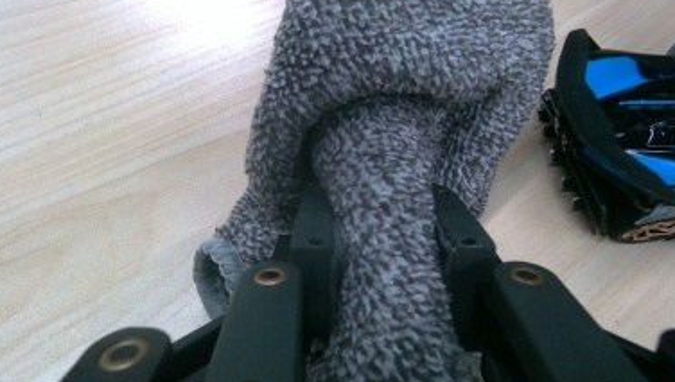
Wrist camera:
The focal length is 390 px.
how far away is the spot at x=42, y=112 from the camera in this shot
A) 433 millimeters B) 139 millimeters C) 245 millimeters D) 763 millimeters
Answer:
B
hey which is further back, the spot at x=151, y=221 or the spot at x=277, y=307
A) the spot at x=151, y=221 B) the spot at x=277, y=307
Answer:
A
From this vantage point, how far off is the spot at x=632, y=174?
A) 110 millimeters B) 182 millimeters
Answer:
A
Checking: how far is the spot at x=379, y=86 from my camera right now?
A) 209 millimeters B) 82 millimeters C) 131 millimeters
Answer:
B
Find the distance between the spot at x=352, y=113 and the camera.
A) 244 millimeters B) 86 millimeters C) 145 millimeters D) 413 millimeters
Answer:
B
